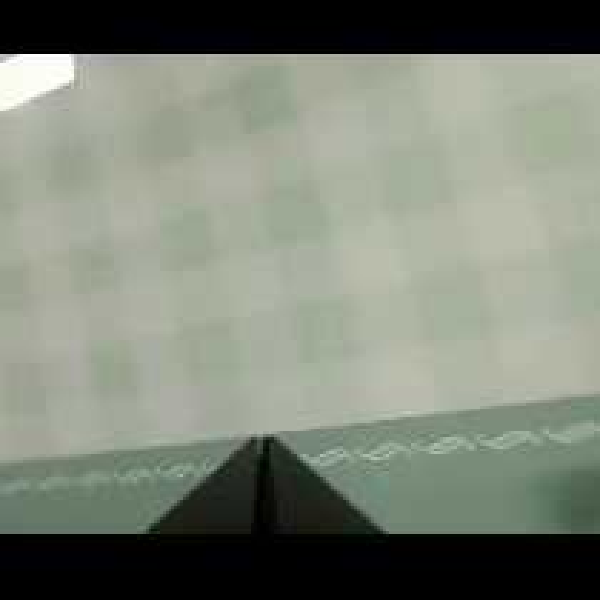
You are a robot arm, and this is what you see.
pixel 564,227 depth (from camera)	38.0 cm
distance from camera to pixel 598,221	37.5 cm
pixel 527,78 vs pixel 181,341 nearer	Pixel 527,78
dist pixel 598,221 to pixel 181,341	26.6 cm
